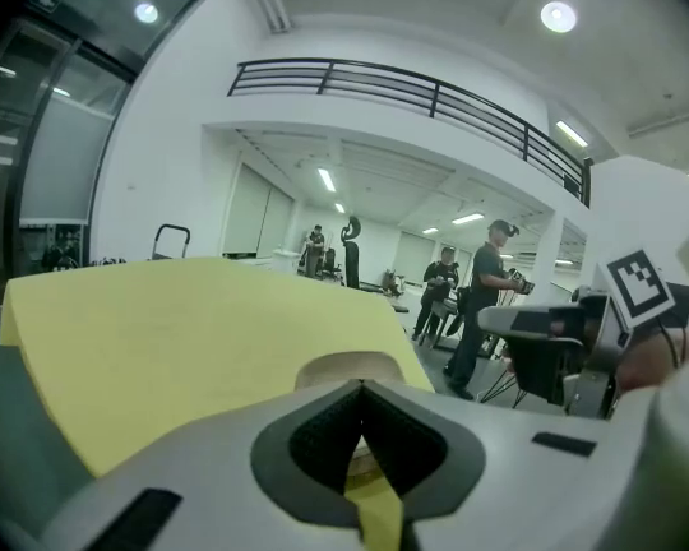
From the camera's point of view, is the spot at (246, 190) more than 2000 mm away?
yes
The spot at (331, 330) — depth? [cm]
approximately 47.6 cm
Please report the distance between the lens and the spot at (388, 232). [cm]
approximately 594.5 cm
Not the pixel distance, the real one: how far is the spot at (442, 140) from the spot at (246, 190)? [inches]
approximately 159.2 in
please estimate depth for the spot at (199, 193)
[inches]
approximately 104.9 in
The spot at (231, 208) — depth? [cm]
approximately 372.9 cm
